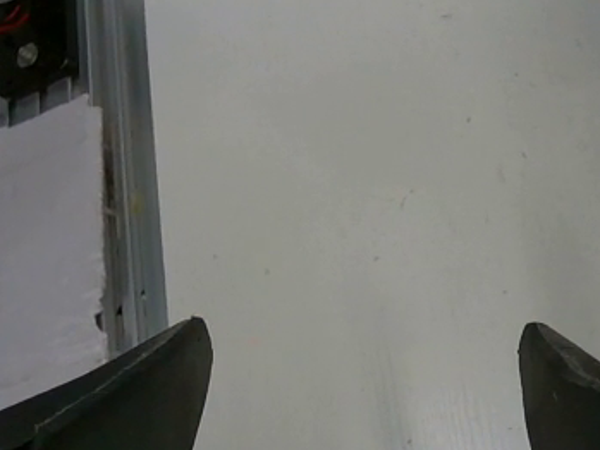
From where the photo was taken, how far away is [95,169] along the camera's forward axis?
47.5 cm

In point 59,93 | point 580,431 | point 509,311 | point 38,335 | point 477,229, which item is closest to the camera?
point 580,431

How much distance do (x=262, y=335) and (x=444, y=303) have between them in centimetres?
10.5

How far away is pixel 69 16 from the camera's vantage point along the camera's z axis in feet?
1.738

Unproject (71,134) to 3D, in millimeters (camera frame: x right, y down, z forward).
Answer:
(-157, -62, 497)

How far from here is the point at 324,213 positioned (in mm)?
380

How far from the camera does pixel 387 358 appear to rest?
336 millimetres

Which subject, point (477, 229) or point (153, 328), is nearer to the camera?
point (477, 229)

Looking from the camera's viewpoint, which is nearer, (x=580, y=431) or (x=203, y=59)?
(x=580, y=431)

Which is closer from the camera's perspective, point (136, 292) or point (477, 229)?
point (477, 229)

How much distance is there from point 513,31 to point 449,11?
41 mm

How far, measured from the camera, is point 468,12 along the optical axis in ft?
1.229

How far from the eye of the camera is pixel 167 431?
123 mm

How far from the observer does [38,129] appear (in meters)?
0.516

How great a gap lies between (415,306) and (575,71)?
14.6cm

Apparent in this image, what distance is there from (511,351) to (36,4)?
1.456 ft

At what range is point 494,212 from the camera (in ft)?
1.089

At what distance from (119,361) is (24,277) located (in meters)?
0.387

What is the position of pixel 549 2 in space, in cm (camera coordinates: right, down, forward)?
(13.4, -12.0, 35.2)

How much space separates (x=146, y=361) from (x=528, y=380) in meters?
0.077

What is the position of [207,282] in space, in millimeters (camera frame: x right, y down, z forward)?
(-53, 34, 403)

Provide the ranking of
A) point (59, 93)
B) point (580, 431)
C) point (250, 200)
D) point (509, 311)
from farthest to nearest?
point (59, 93) → point (250, 200) → point (509, 311) → point (580, 431)

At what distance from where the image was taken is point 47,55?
527mm
